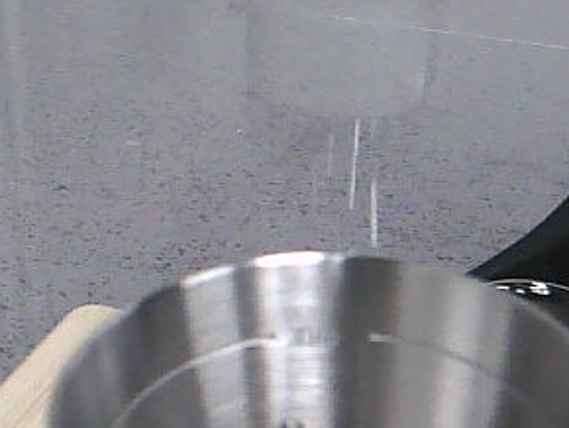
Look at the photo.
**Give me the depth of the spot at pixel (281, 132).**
It's roughly 55 centimeters from the lens.

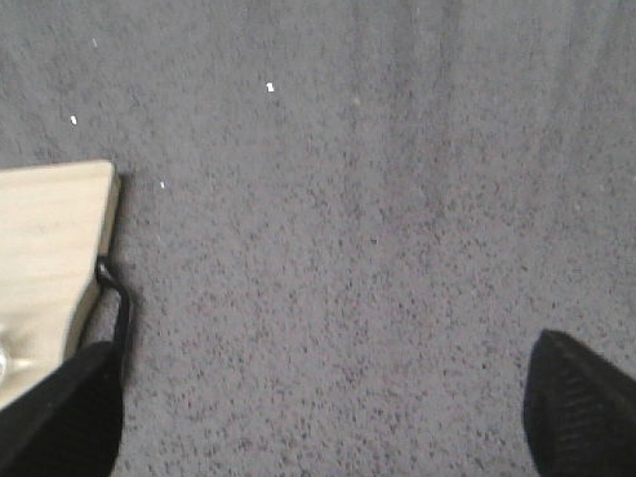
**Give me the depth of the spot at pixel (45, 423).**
It's roughly 9 centimeters from the lens.

